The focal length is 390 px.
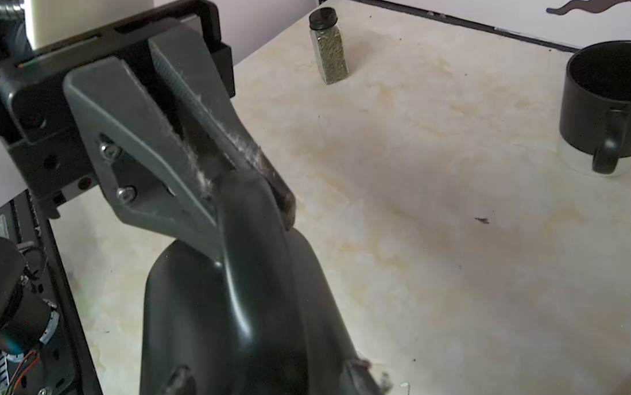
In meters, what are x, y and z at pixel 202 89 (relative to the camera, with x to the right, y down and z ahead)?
(-0.040, -0.036, 0.129)

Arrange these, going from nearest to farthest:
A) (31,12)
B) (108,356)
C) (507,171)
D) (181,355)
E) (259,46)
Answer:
(181,355)
(31,12)
(108,356)
(507,171)
(259,46)

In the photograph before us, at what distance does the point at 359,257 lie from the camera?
0.439 meters

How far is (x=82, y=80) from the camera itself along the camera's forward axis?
11.7cm

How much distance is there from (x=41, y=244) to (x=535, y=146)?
69.0 cm

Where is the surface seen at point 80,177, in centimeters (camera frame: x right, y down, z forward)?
(-10.3, -0.8, 15.7)

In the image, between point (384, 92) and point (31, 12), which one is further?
point (384, 92)

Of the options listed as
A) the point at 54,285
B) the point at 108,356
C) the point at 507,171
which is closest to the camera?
the point at 108,356

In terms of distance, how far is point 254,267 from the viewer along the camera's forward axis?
0.282ft

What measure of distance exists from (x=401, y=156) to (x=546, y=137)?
6.42 inches

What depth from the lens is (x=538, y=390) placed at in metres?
0.342

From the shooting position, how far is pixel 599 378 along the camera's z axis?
0.340m

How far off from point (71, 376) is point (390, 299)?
34.8cm

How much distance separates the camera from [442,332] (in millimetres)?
380

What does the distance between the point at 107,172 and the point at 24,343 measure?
0.406m

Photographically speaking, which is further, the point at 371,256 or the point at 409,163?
the point at 409,163

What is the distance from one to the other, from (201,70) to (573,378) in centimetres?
36.1

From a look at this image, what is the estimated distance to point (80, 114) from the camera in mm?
123

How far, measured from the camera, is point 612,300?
1.217 ft

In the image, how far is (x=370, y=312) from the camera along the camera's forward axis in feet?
1.318

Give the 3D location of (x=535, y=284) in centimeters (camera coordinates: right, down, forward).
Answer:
(19.7, 7.1, 39.0)

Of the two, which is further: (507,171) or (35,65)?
(507,171)

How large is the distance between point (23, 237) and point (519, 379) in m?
0.673
